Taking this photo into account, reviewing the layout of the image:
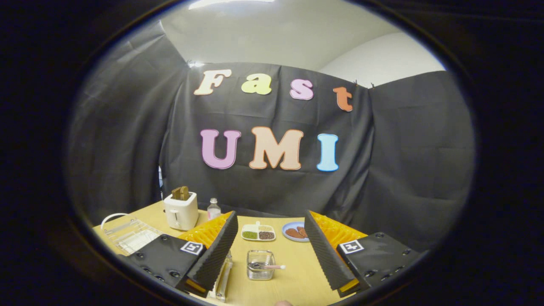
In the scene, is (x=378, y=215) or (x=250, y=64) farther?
(x=250, y=64)

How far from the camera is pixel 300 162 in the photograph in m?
0.983

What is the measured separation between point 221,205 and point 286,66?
1.519m

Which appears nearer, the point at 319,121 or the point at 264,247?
the point at 264,247

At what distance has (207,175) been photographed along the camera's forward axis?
0.940 metres

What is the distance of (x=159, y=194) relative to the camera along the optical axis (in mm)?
875

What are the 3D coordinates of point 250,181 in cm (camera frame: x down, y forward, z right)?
(18.2, 95.3, -16.5)

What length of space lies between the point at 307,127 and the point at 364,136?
0.526 m

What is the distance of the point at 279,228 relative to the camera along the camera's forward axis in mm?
641

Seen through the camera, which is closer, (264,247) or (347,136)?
(264,247)

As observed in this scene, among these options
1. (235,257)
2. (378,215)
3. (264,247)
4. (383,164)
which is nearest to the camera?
(235,257)

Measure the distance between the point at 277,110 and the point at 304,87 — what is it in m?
0.387

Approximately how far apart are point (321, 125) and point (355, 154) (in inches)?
15.23

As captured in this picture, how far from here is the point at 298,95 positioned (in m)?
1.047

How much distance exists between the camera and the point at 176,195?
20.51 inches

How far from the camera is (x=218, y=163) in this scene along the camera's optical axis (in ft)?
3.123

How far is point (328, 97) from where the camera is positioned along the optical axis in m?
1.065

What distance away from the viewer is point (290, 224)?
657 mm

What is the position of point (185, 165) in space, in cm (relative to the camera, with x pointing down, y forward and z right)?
(6.2, 93.4, -68.9)

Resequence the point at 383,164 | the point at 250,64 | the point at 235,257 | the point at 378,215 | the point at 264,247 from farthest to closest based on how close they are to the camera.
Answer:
1. the point at 250,64
2. the point at 383,164
3. the point at 378,215
4. the point at 264,247
5. the point at 235,257

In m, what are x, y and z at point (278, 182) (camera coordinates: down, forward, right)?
(0.192, 0.960, 0.028)

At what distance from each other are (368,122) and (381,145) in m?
0.273

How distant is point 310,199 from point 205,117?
1.095 m
